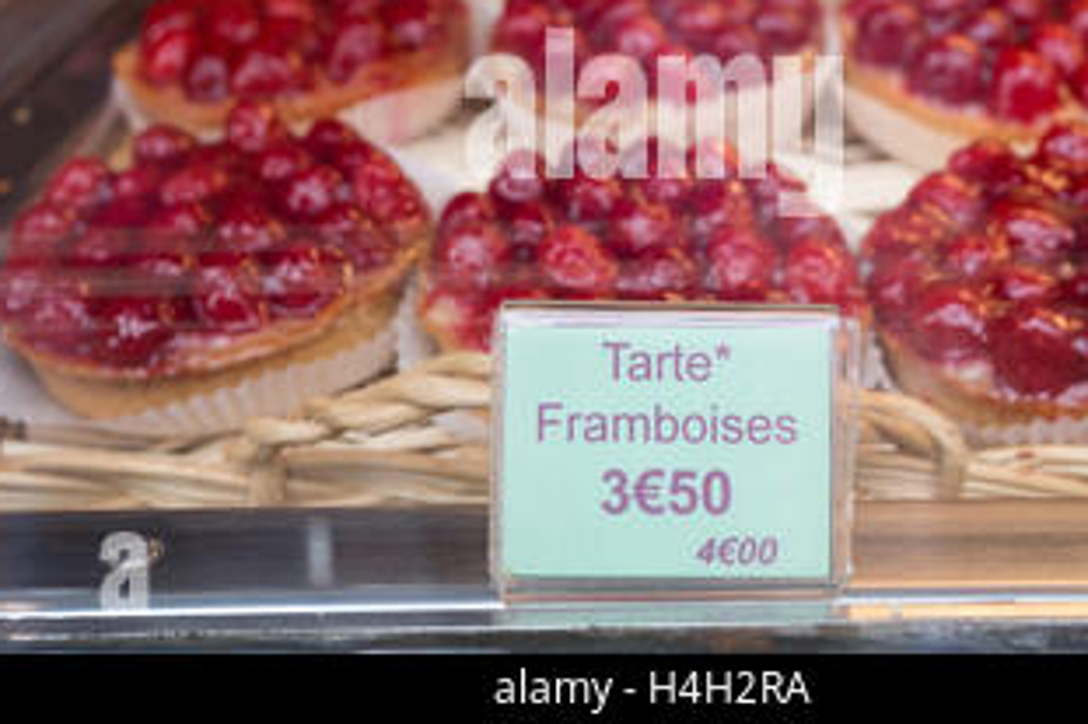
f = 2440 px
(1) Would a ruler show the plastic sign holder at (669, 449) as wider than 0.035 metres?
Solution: Yes
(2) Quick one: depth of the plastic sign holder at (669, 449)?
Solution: 45.4 centimetres.
